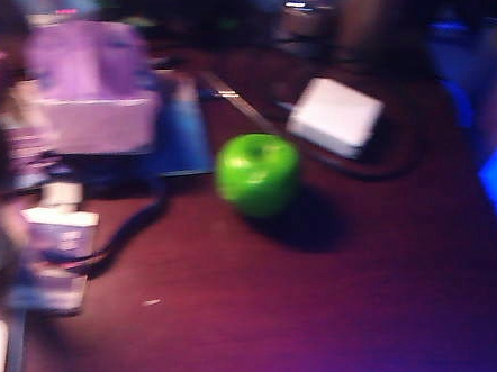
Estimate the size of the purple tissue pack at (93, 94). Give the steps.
Actual span ≈ 13.7 cm
Edges: (93, 21), (93, 153)
Apparent span = 153 − 21 = 132 px
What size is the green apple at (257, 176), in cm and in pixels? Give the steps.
Actual span ≈ 7.9 cm
Edges: (257, 134), (257, 216)
Apparent span = 216 − 134 = 82 px
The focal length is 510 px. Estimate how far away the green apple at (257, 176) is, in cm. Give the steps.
Depth = focal length × actual span / apparent span = 510 × 7.9 / 82 = 49.1 cm
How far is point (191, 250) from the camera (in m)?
0.494
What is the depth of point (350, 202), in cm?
54.6
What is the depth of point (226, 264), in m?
0.490
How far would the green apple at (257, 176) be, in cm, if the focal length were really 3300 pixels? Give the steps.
Depth = focal length × actual span / apparent span = 3300 × 7.9 / 82 = 317.9 cm
